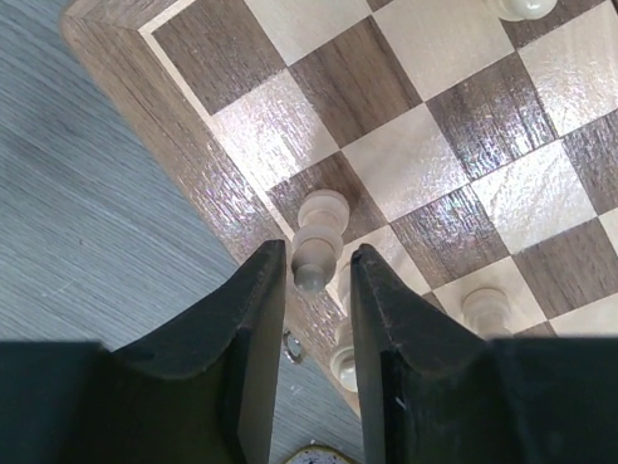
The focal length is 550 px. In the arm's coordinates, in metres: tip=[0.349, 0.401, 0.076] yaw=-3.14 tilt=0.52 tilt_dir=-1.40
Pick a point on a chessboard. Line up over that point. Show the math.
Chessboard: at (596, 157)
Spot straight below the gripper: (314, 248)
Gap right in the image ≈ 0.084 m
Gap up in the image ≈ 0.019 m
Image right, in the arm's axes = (cos(yaw), sin(yaw)) = (cos(-3.14), sin(-3.14)) = (-1.000, -0.002)
Image up, in the arm's axes = (-sin(yaw), cos(yaw)) = (0.002, -1.000)
Move = gap right · image right + gap up · image up = 0.084 · (-1.000, -0.002) + 0.019 · (0.002, -1.000) = (-0.084, -0.019) m
New position = tip + move = (0.349, 0.401) + (-0.084, -0.019) = (0.265, 0.382) m
Length of the move = √((-0.084)² + (-0.019)²) = 0.086 m
Lined up before moving (within 0.02 m)? 0.086 ≥ 0.02, so no
